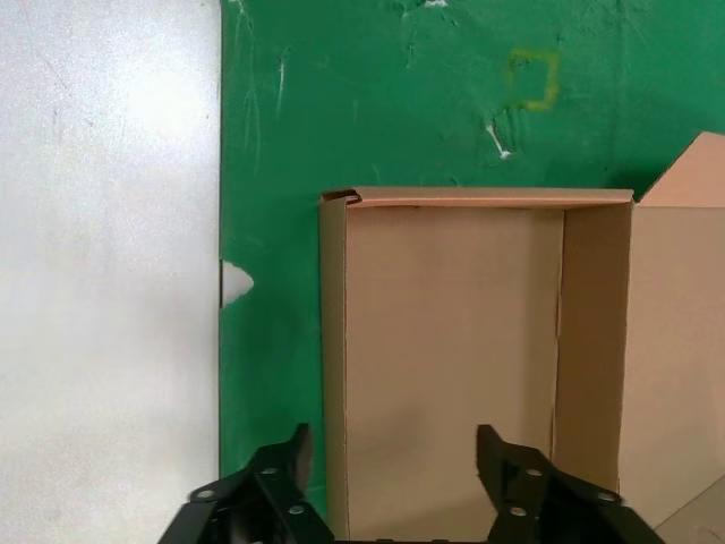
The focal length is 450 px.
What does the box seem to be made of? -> It seems to be made of cardboard.
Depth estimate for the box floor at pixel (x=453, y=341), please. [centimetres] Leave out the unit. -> 28.9
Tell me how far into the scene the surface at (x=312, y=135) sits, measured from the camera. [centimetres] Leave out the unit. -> 24.5
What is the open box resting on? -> A scuffed green surface
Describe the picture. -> A black two-fingered gripper is over an open, empty brown box on a worn green surface, with a pale grey panel on the left.
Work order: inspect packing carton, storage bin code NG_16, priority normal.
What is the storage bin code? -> NG_16
